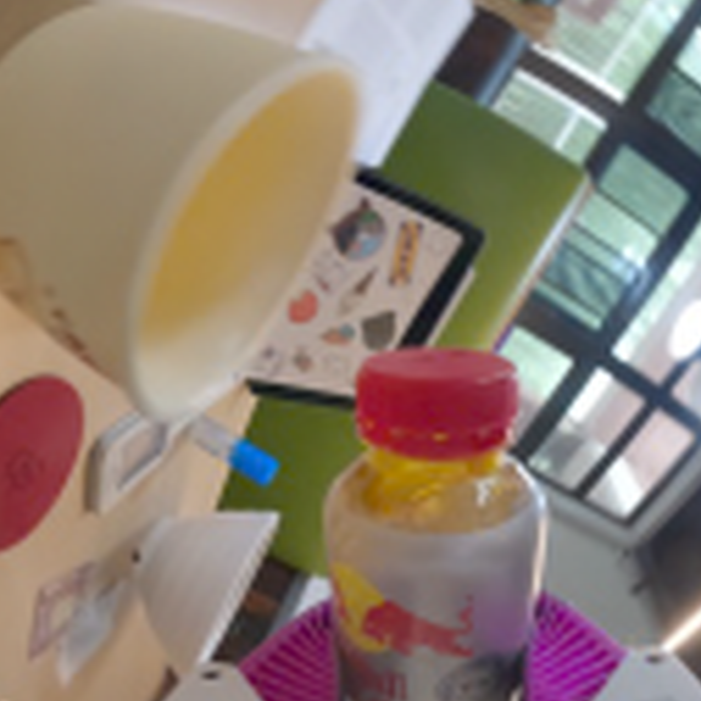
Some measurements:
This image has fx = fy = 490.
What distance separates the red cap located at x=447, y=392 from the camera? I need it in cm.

8.1 centimeters from the camera.

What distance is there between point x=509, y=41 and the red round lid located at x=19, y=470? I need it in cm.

Estimated: 261.8 centimeters.

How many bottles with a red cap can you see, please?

One

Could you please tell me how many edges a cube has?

Twelve

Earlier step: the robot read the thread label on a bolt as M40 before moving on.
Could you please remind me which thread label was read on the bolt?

The thread label read on the bolt was M40.

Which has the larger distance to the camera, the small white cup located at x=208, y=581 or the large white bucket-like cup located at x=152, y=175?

The small white cup is more distant.

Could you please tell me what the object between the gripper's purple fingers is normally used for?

Holding a drink

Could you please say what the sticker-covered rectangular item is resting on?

The green surface

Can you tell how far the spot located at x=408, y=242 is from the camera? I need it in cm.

Looks like 46.9 centimeters.

